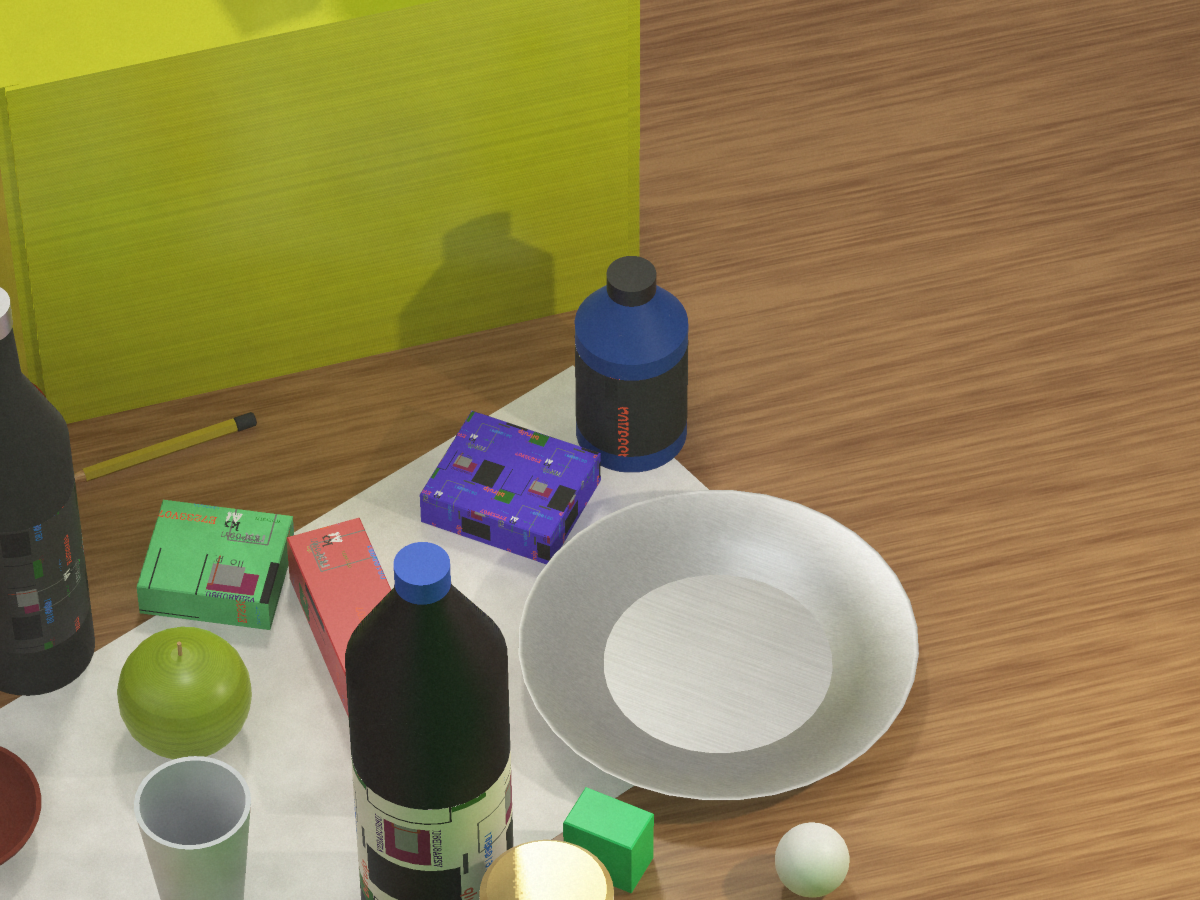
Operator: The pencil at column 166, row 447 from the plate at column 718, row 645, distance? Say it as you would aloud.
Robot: Thirty-seven centimetres.
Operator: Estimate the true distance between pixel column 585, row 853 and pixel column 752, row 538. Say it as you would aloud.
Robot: Thirty-four centimetres.
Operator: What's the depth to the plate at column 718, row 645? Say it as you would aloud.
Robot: Two hundred ninety-nine centimetres.
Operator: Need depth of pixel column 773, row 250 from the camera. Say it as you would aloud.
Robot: Three hundred twenty-two centimetres.
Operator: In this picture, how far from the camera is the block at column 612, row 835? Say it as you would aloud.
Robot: Two hundred eighty-five centimetres.
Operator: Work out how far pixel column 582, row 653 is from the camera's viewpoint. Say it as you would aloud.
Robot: Two hundred ninety-eight centimetres.
